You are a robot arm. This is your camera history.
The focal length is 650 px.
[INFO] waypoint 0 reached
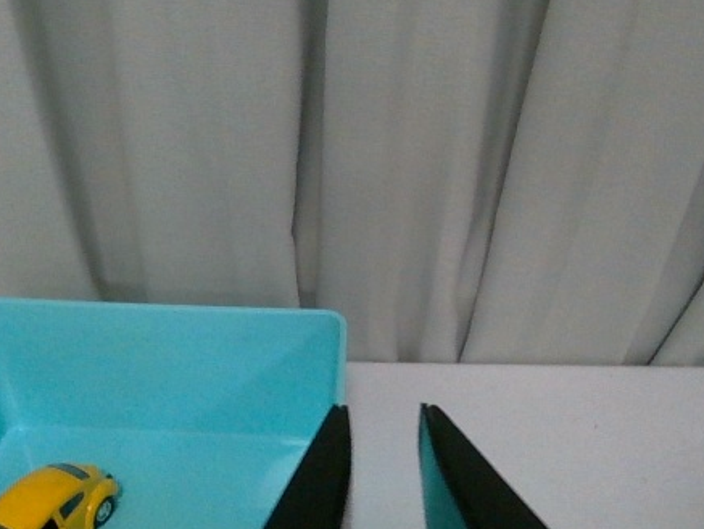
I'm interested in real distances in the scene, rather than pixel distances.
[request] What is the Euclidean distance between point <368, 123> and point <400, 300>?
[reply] 5.8 inches.
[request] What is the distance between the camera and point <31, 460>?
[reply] 16.1 inches.
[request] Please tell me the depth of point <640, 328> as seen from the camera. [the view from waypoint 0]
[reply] 19.6 inches.
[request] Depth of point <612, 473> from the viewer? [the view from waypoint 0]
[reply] 16.8 inches.
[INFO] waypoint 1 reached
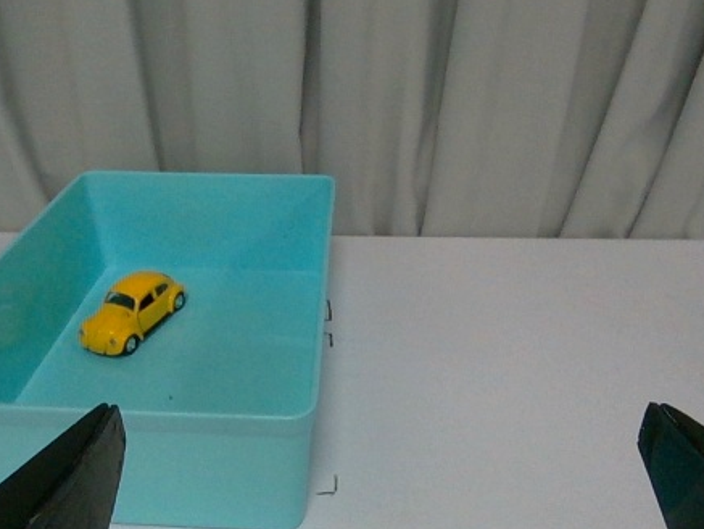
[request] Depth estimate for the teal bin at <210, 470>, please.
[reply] 13.0 inches.
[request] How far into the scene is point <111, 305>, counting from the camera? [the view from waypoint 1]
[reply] 19.6 inches.
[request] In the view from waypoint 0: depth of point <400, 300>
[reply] 18.8 inches.
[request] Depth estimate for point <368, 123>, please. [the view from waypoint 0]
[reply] 15.2 inches.
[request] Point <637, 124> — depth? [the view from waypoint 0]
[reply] 15.3 inches.
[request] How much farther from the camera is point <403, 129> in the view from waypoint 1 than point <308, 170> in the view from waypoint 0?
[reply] 7.5 inches.
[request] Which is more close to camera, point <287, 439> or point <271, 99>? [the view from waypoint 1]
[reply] Point <287, 439>.
